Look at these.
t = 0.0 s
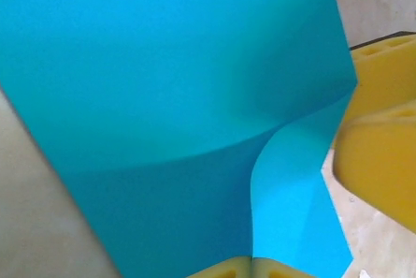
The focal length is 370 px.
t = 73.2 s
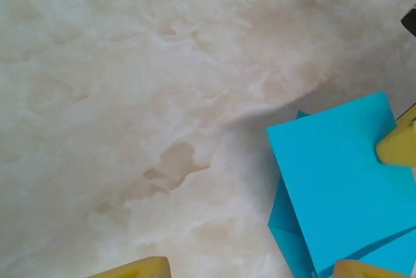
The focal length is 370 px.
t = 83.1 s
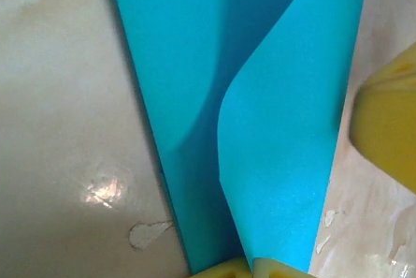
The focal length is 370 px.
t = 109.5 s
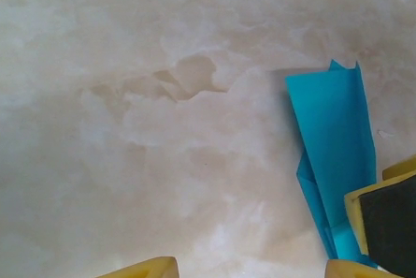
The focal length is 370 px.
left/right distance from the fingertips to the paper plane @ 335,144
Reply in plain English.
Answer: The arm's lateral step to align the jaws with the paper plane @ 335,144 is 5.8 centimetres to the right.
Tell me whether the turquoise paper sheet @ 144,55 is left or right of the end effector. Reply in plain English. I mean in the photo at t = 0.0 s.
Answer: Relative to the end effector, the turquoise paper sheet @ 144,55 falls on the left.
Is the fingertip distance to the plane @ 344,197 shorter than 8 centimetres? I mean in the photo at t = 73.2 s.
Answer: Nope
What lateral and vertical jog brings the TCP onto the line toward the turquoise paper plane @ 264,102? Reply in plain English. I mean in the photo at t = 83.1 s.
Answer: To line the gripper up with the turquoise paper plane @ 264,102, it should move 0.3 centimetres to the right and 4.3 centimetres up.
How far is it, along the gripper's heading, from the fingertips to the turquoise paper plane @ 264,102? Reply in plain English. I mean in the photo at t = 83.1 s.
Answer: Projected onto the approach axis, the distance from the fingertips to the turquoise paper plane @ 264,102 comes to 1.1 centimetres.
